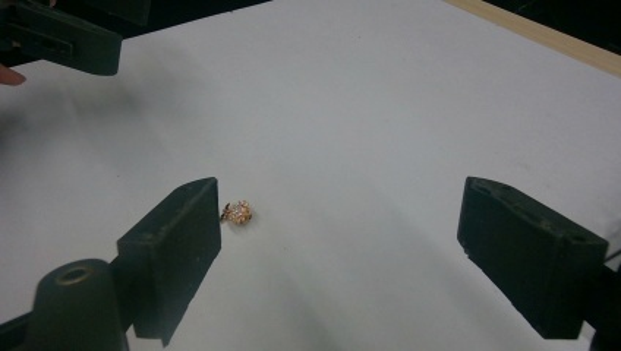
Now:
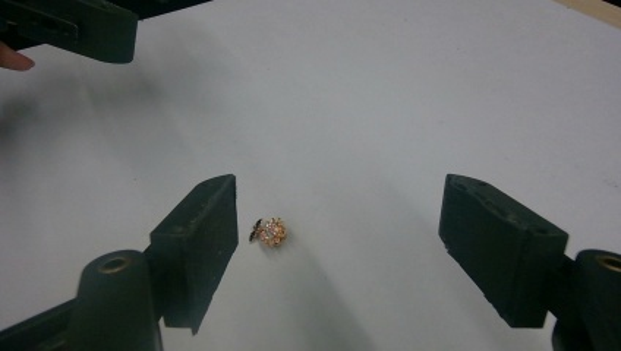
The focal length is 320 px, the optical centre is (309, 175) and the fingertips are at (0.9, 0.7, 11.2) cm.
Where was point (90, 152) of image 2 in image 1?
[75, 156]
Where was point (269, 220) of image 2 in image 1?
[236, 203]
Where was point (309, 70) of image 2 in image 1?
[276, 82]
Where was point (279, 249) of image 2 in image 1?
[245, 226]
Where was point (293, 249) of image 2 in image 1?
[259, 228]
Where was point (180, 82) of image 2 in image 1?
[158, 94]
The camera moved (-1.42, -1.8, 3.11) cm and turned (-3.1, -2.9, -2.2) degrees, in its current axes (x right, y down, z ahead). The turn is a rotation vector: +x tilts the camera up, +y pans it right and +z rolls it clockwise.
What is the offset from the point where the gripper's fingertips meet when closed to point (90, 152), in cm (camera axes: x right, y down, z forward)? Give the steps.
Match in image 1: (75, 156)
Lens distortion: small
Without the rotation = (75, 156) rotated by (3.1, 2.9, 2.2) degrees = (99, 131)
Parallax in y = 131 - 152 = -21 px
Pixels from centre = 131 - 175 = -44 px
Depth = (focal length * move down - pixels from centre * move ahead) / parallax = (320 * (-1.8) - (-44) * 3.11) / (-21) = (-576 - (-136.84)) / (-21) = -439.16 / (-21) = 20.9 cm
Right of the camera ≈ -14.5 cm
Down from the camera ≈ -1.5 cm
Offset = (right, down, depth) - fingertips = (-14.5, -1.5, 20.9) - (0.9, 0.7, 11.2) = (-15.4, -2.2, 9.7) cm
Would the fingertips close on that exact spot? no
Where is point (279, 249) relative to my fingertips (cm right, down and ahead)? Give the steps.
Match in image 1: (245, 226)
Lens distortion: small
Without the rotation = (245, 226) rotated by (3.1, 2.9, 2.2) degrees = (261, 206)
Parallax in y = 206 - 249 = -43 px
Pixels from centre = 206 - 175 = 31 px
Depth = (focal length * move down - pixels from centre * move ahead) / parallax = (320 * (-1.8) - 31 * 3.11) / (-43) = (-576 - 96.41) / (-43) = -672.41 / (-43) = 15.6 cm
Right of the camera = (x - centre x) * depth / focal length = (279 - 309) * 15.6 / 320 = -1.5 cm
Down from the camera = (y - centre y) * depth / focal length = (249 - 175) * 15.6 / 320 = 3.6 cm
Offset = (right, down, depth) - fingertips = (-1.5, 3.6, 15.6) - (0.9, 0.7, 11.2) = (-2.4, 2.9, 4.4) cm
Would the fingertips close on that exact spot? no
